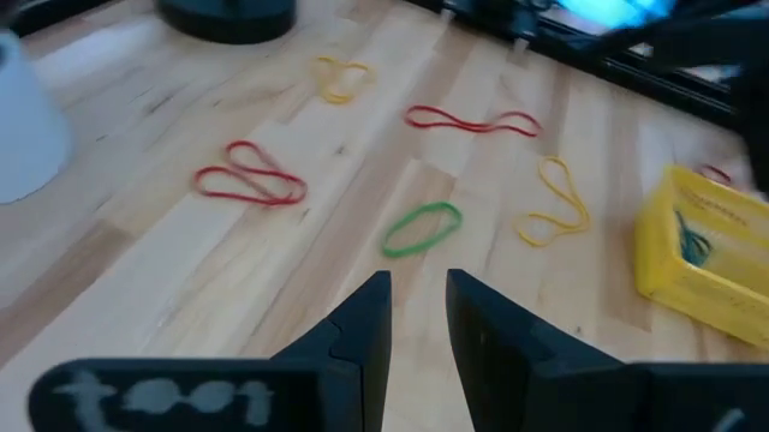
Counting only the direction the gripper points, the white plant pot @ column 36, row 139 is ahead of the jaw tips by 0.153m.
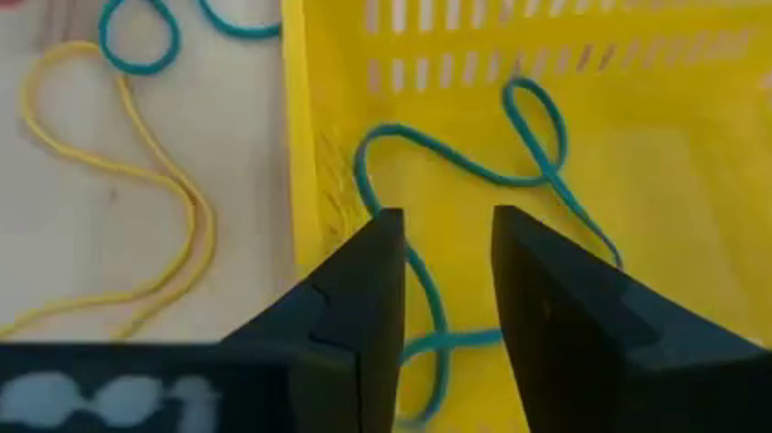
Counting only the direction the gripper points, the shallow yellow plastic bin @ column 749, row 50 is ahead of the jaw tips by 0.076m.
